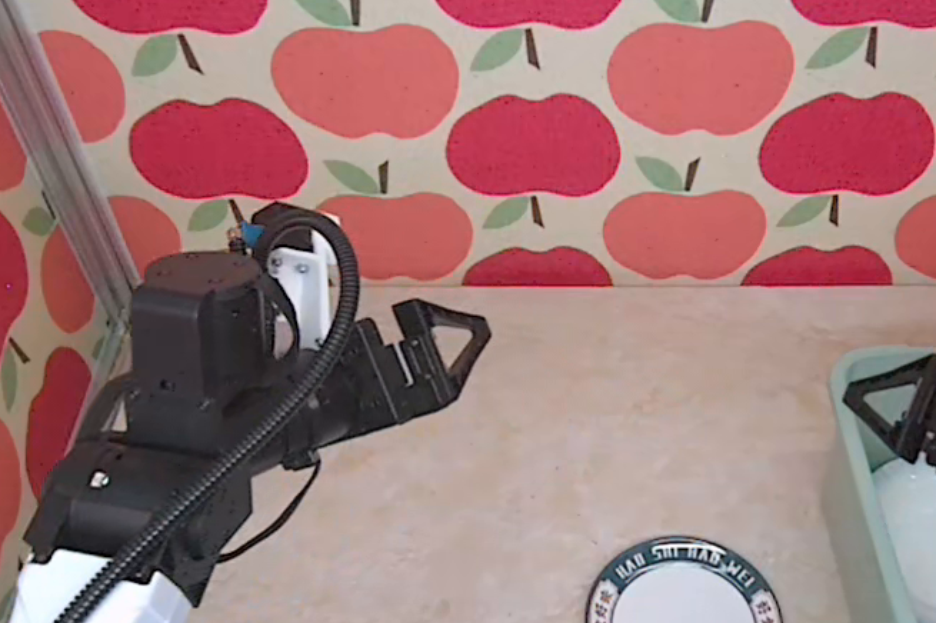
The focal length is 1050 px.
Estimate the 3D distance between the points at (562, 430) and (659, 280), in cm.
26.3
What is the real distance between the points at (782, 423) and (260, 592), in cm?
56.3
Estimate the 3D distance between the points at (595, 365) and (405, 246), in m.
0.265
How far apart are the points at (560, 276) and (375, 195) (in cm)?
24.0
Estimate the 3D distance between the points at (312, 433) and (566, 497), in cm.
50.0
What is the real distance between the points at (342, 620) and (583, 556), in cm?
23.6
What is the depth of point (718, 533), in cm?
102.9
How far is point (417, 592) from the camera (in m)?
0.987
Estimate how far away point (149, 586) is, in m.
0.464
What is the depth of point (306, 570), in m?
1.000
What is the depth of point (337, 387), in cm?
60.5
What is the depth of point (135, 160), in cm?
112.8
